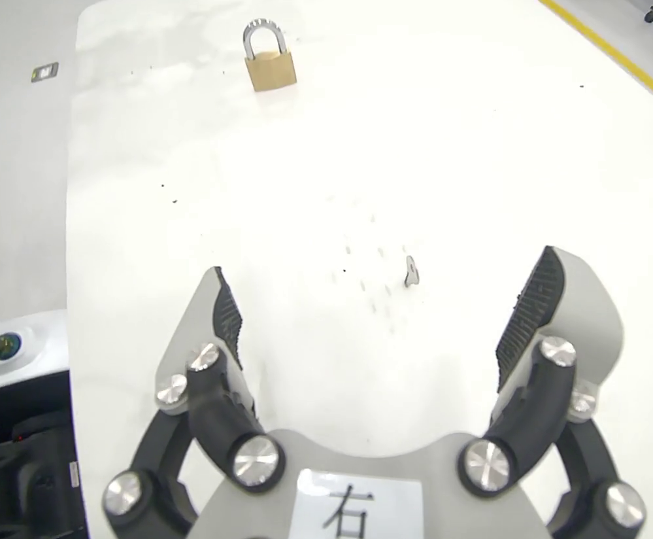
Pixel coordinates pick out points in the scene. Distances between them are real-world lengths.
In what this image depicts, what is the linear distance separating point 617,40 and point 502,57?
2.038m

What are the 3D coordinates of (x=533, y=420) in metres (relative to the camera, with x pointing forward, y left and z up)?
(0.064, -0.046, -0.033)

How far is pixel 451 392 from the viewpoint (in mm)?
189

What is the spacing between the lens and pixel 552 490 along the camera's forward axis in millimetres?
162

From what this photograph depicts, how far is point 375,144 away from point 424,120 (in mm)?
58

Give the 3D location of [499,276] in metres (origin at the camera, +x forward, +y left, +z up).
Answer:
(0.214, -0.127, -0.005)

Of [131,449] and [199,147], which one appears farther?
[199,147]

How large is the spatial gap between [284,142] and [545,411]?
0.282 meters

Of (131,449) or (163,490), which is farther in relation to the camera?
(131,449)

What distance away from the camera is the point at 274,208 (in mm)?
258

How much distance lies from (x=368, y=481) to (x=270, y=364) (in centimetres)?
16.1

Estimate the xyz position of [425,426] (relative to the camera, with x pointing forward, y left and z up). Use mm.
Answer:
(184, -60, -94)

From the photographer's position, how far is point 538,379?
0.070 m

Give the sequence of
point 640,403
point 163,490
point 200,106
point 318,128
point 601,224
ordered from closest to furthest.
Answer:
point 163,490
point 640,403
point 601,224
point 318,128
point 200,106

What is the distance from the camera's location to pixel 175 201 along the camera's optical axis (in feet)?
0.899

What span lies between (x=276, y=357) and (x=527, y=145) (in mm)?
281

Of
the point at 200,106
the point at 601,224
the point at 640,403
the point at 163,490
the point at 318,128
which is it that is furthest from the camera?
the point at 200,106

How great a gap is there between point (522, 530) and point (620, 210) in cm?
29.1

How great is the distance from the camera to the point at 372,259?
0.229 meters

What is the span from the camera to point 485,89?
291 mm

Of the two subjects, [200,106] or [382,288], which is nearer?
[382,288]

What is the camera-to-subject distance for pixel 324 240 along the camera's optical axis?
24.0cm

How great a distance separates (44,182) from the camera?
49.99 inches
